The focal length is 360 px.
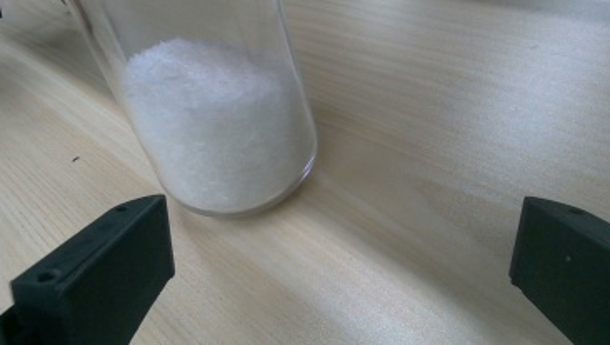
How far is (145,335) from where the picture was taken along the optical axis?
0.11 metres

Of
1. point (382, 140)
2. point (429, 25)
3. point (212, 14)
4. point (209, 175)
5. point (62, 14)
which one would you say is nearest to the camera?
point (212, 14)

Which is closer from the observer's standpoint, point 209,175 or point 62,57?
point 209,175

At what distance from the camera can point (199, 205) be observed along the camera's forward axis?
0.12 metres

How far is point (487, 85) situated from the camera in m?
0.16

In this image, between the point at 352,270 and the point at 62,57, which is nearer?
the point at 352,270

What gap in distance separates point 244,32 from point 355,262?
0.08 m

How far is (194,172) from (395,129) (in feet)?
0.28

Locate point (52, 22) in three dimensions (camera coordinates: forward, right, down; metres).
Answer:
(0.284, -0.196, -0.117)

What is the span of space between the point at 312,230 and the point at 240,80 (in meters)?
0.06

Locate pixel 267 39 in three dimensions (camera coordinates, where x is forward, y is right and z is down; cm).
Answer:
(10.1, -1.0, -3.7)

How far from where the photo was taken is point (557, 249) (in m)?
0.07

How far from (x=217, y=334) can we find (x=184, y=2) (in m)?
0.09

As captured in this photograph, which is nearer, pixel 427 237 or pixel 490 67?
pixel 427 237

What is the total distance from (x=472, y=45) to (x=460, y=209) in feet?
0.34

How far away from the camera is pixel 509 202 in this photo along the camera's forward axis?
0.12m

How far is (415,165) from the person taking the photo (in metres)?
0.14

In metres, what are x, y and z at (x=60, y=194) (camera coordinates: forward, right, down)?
(0.156, -0.105, 0.009)

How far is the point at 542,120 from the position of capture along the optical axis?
0.14 m

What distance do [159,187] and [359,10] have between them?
0.16 metres

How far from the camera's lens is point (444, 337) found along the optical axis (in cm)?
9.8

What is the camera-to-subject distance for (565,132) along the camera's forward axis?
13.9 cm

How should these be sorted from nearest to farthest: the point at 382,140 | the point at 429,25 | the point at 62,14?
the point at 382,140, the point at 429,25, the point at 62,14
